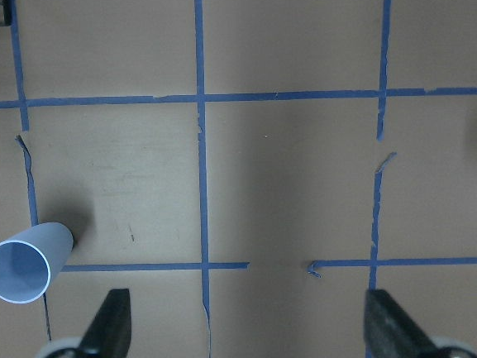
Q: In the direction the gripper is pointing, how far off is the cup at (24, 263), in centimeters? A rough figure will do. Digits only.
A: 34
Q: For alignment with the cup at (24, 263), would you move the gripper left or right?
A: left
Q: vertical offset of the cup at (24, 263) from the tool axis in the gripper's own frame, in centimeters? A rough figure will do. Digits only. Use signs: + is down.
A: 12
